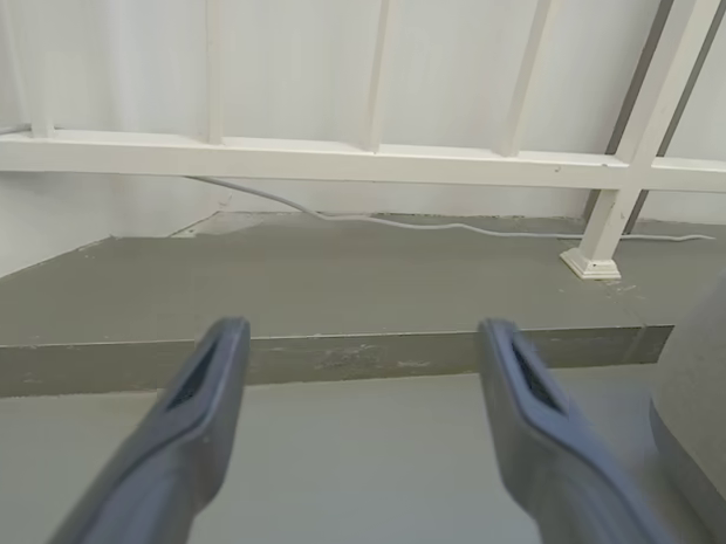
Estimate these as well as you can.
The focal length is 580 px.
Guess how far pixel (166, 212) is from the lens.
=> Its depth is about 0.869 m.
How distant is pixel (694, 221) from pixel (643, 153)?
=> approx 0.420 m
pixel (694, 221) vs pixel (643, 153), which is further away
=> The farther one is pixel (694, 221).
What's the depth to pixel (542, 329)?
=> That's 0.771 m.
Camera distance of pixel (207, 84)?
=> Estimated at 0.650 m.
In this picture, how far from the camera is pixel (110, 2)?
=> The camera is 0.699 m from pixel (110, 2).
What's the depth of pixel (66, 476) in this frame?
=> Roughly 0.564 m.
what is distance between pixel (207, 84) and pixel (66, 476)
=> It comes to 0.450 m.
